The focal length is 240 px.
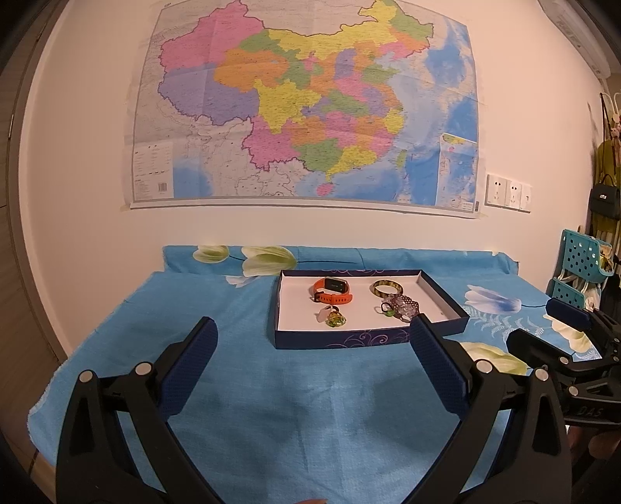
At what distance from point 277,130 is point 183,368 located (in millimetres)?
490

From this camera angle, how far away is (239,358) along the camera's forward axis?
0.27 meters

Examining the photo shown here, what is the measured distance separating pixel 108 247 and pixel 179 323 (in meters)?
0.47

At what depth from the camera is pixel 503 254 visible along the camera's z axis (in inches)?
22.75

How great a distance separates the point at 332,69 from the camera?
1.362 feet

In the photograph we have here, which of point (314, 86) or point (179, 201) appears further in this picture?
point (179, 201)

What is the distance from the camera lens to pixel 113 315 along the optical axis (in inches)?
11.26

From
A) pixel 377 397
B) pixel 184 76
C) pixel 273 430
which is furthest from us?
pixel 184 76

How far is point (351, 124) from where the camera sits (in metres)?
0.46

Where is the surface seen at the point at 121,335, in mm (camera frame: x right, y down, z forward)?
(-281, 126, 250)

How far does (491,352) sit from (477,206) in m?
0.43

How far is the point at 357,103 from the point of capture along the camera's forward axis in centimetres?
44.4

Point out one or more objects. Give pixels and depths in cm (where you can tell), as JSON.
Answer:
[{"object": "table", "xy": [271, 387], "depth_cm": 22.9}, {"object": "orange watch", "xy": [333, 292]}, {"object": "dark box", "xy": [333, 339], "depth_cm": 29.1}, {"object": "bangle", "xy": [386, 288]}]

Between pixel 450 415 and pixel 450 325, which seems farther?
pixel 450 325

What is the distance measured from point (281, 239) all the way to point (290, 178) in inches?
5.40

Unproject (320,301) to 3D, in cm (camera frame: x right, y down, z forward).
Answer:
(1.4, 8.9, 40.4)

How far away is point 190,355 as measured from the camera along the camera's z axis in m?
0.08

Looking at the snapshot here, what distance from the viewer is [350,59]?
408 mm
